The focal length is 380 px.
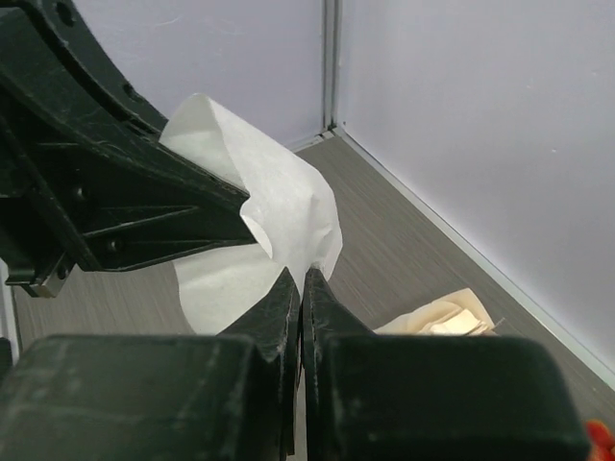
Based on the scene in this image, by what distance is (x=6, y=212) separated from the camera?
0.134 metres

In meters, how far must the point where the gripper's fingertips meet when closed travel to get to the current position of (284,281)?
0.027

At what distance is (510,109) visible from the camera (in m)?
0.507

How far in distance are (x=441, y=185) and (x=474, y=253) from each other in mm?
134

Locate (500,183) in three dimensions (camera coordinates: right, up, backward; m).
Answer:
(0.294, 0.071, -0.575)

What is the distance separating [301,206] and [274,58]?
2.196 feet

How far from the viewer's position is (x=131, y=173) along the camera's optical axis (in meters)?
0.142

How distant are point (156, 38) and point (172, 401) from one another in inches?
27.52

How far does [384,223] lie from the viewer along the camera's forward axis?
0.710 m

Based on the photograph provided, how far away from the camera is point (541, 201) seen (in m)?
0.526

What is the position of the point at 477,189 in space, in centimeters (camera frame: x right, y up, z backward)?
(27.8, 6.7, -62.0)

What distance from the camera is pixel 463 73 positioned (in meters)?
0.546

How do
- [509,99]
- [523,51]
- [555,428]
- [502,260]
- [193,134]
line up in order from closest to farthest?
[555,428] → [193,134] → [523,51] → [509,99] → [502,260]

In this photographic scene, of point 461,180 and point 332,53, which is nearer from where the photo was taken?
point 461,180

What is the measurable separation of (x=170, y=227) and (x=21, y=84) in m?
0.072

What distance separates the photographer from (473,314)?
0.469m

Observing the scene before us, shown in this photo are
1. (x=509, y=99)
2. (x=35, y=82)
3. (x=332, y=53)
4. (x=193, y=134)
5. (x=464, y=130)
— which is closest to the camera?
(x=35, y=82)

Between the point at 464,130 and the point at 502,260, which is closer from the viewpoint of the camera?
the point at 464,130

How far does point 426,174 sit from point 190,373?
2.386 feet

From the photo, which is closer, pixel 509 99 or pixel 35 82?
pixel 35 82

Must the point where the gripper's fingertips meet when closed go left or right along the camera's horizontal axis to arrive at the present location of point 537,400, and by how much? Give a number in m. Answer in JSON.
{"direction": "right", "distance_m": 0.022}

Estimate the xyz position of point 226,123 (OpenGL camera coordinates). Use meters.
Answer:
(-0.032, 0.042, -0.147)

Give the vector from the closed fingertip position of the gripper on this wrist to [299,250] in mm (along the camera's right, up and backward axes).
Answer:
(-1, 10, -3)

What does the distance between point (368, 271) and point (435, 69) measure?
13.45 inches

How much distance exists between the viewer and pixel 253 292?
0.557 feet

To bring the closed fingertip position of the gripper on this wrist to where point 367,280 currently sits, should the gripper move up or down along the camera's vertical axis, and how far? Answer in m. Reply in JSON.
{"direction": "down", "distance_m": 0.068}

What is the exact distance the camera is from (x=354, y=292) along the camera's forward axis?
62.1cm
